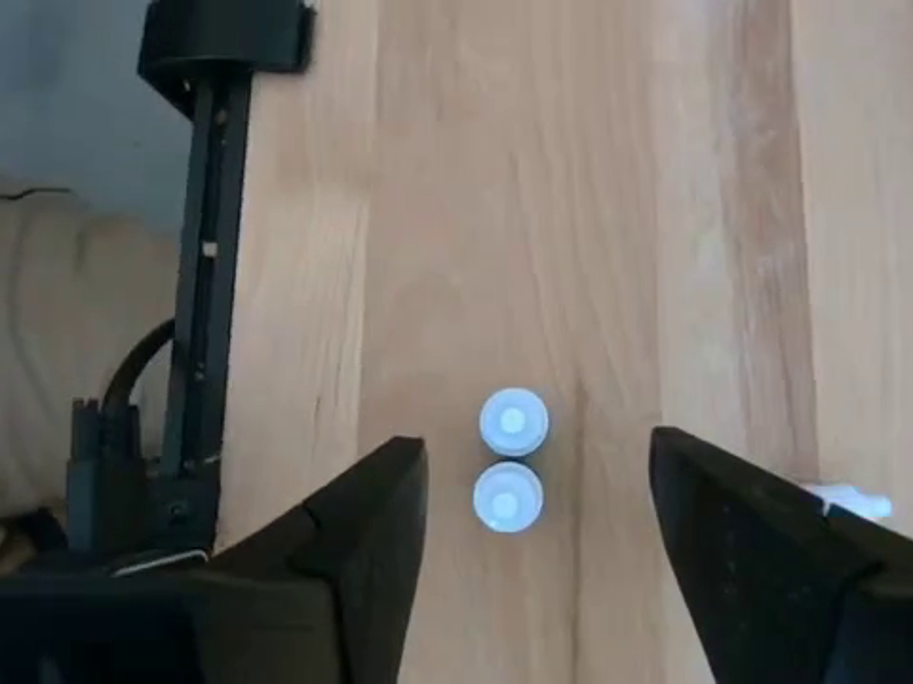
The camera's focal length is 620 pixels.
Seen from the camera, the white cap located at (514,424) lies at a depth of 15 cm.
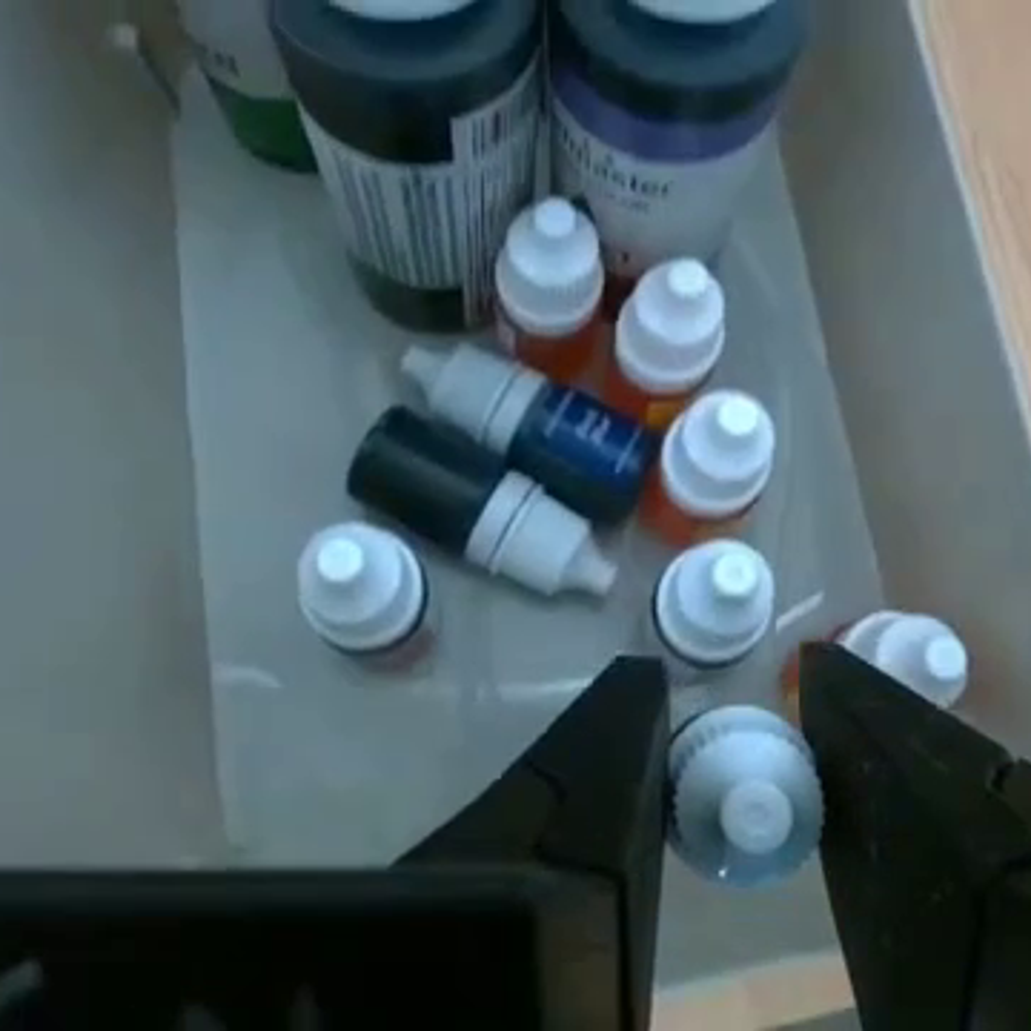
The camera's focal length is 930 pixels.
Seen from the camera, the white cap located at (674,316) lies at a depth of 14 cm.
